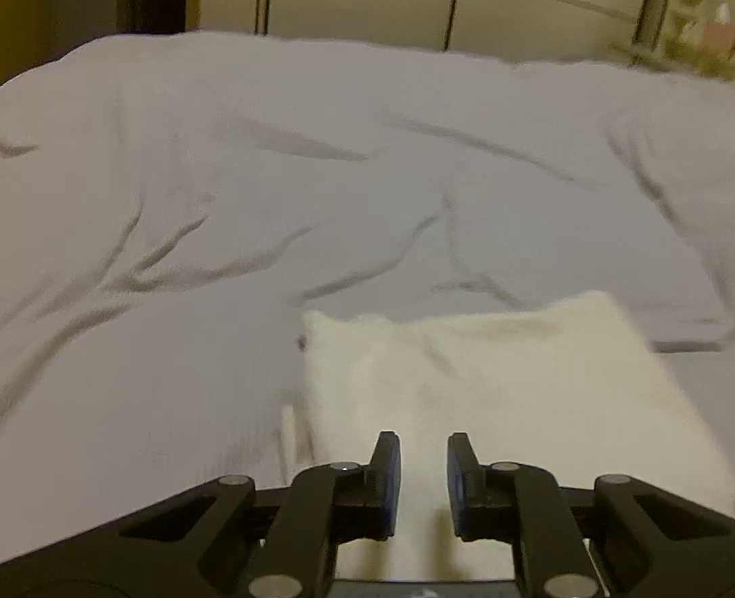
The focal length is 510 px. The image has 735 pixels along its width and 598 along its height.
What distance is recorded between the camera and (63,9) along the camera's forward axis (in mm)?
2439

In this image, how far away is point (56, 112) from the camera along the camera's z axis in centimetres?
61.3

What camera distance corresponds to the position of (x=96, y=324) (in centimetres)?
33.0

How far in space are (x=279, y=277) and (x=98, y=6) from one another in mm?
3250

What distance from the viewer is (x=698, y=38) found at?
156.9 centimetres

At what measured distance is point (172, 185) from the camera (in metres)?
0.497

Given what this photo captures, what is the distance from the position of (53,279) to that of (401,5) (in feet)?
6.733

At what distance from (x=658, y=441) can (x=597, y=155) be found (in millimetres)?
594

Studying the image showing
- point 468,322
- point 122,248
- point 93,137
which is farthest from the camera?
point 93,137

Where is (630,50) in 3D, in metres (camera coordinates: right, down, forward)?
(1.097, -1.099, 1.786)

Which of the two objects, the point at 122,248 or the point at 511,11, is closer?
the point at 122,248

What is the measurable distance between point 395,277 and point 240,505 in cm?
34.9

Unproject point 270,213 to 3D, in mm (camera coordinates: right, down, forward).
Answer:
(-94, -82, 479)

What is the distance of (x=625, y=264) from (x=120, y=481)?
0.491m

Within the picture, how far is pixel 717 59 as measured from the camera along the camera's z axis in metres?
1.481

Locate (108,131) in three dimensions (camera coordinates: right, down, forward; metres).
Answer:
(-0.338, -0.217, 0.569)

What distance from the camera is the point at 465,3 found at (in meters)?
1.917

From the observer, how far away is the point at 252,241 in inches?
17.39

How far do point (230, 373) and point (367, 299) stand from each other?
0.137 meters

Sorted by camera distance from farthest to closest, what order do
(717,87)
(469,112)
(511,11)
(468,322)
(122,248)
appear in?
1. (511,11)
2. (717,87)
3. (469,112)
4. (122,248)
5. (468,322)

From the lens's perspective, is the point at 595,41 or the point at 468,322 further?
the point at 595,41

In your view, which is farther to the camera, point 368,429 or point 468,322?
point 468,322

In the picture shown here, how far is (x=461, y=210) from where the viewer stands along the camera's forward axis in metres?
0.526
